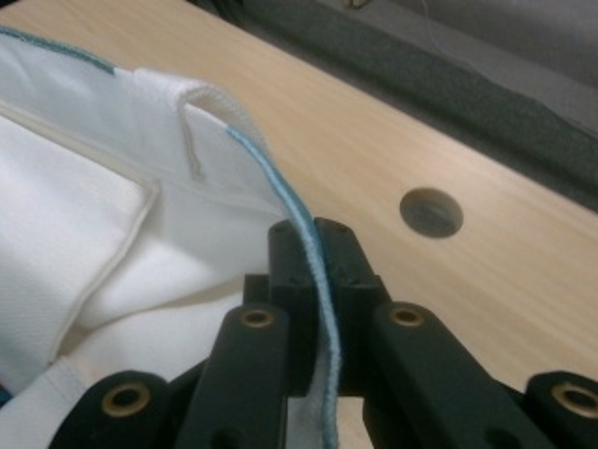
dist point (567, 287) to point (256, 214), in metres? Leave out the unit.
Answer:
0.270
dist point (438, 25) to point (535, 292), in metres? Leave out the unit.
Answer:
1.579
dist point (191, 28) to point (296, 242), in metres? Leave out the unit.
Answer:
0.456
How far back from the lens is point (438, 25), in metres? Leave out the unit.
Answer:
1.600
